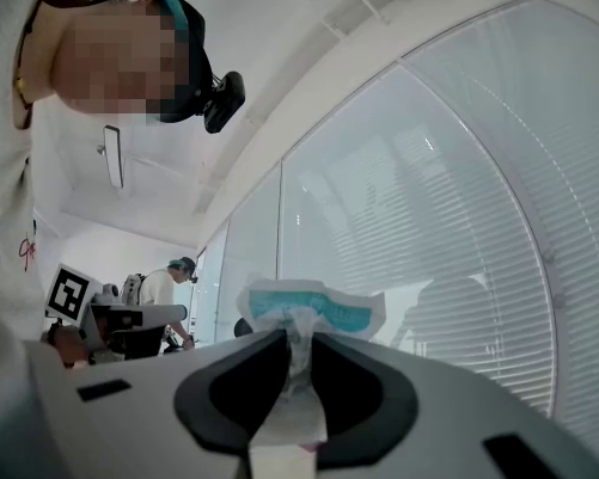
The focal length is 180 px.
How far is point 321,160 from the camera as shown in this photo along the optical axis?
1045mm

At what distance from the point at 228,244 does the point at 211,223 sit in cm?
139.7

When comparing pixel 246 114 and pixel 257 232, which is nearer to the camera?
pixel 257 232

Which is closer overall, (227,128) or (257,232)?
(257,232)

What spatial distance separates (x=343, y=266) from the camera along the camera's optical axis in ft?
2.39

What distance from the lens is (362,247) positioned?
2.236 ft

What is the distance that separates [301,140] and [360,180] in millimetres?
768

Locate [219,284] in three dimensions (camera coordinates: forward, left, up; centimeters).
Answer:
(192.4, 91.3, -51.1)

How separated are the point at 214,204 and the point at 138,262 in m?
1.90

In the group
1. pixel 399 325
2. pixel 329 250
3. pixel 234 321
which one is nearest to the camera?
pixel 399 325

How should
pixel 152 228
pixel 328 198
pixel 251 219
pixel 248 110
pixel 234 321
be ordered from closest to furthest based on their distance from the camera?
pixel 328 198 → pixel 234 321 → pixel 251 219 → pixel 248 110 → pixel 152 228

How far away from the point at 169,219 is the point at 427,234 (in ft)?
14.30

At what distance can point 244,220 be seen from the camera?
1760 millimetres

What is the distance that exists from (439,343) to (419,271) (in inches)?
8.79

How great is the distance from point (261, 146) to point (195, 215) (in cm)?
270.9

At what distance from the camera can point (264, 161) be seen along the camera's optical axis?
174.4cm

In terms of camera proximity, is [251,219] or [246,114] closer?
[251,219]

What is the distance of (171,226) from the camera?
3.43 metres

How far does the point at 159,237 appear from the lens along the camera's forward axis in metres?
3.21

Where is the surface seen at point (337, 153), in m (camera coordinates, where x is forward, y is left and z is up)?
(0.942, -0.210, 0.482)

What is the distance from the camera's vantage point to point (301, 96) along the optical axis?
5.090 ft

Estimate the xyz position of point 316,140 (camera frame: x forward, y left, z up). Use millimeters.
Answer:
(1152, -111, 683)

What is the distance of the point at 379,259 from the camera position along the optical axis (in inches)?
24.08
